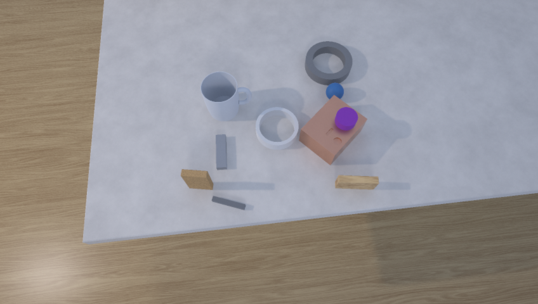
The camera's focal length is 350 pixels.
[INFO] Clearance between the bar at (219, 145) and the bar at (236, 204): 0.06 m
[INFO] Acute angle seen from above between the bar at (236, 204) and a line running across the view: 15 deg
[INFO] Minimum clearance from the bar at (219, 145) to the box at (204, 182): 0.03 m
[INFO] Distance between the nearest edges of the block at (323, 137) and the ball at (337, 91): 0.01 m
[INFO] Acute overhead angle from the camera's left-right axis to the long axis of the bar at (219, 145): 86 deg
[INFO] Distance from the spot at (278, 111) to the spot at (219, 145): 0.15 m
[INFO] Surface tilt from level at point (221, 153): 0 deg
